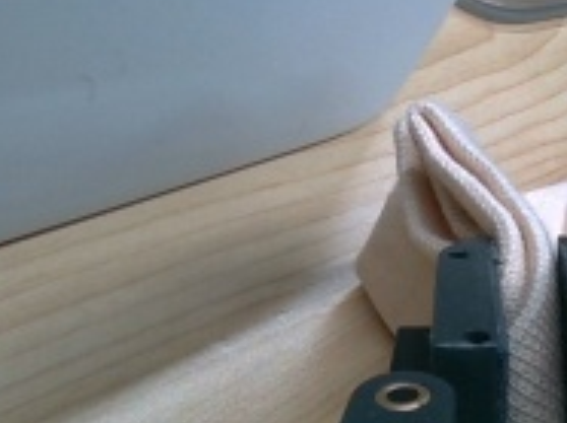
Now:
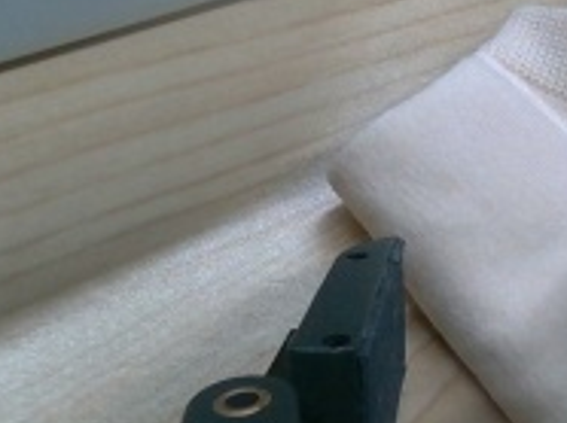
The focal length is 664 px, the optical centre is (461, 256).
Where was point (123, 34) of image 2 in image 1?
[224, 175]
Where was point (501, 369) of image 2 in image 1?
hidden
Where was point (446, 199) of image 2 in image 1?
hidden
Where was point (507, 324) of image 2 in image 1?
hidden
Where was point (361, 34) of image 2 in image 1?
[379, 177]
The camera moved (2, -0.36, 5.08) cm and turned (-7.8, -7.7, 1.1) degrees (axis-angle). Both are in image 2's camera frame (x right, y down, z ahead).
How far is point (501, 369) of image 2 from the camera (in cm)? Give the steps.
In image 1: hidden, so can't triangulate
Depth: about 9.6 cm
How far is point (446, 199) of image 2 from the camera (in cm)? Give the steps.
In image 1: hidden, so can't triangulate
Depth: about 10.0 cm
